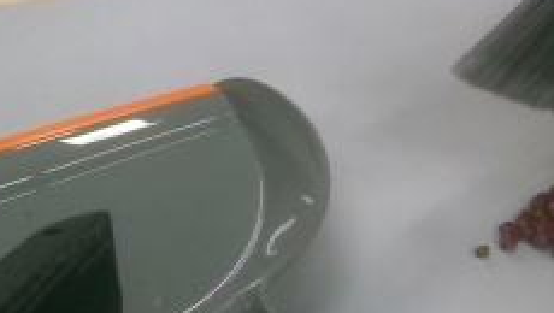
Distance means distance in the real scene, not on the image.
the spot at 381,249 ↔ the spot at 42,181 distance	5.5 in
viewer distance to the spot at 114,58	12.0 in
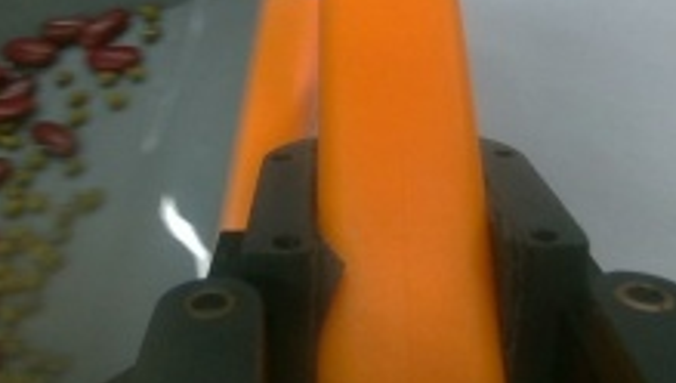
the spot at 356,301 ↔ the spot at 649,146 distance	4.4 in
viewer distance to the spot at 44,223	6.5 in
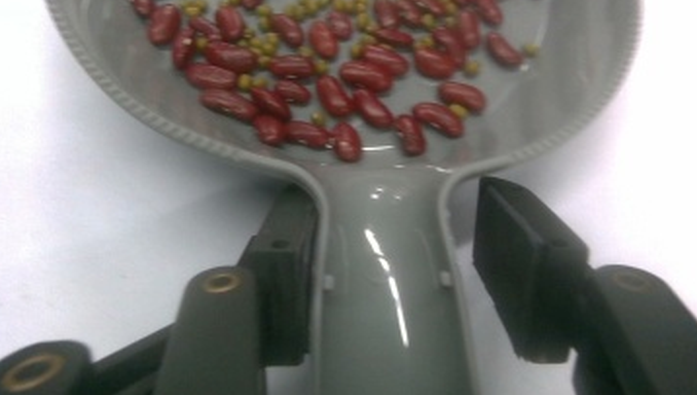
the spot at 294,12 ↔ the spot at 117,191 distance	3.3 in
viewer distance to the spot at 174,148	5.1 in
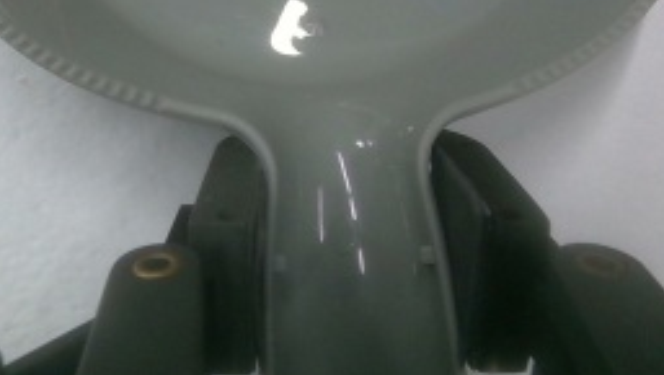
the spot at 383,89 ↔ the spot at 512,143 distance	1.5 in
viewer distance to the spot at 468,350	3.1 in
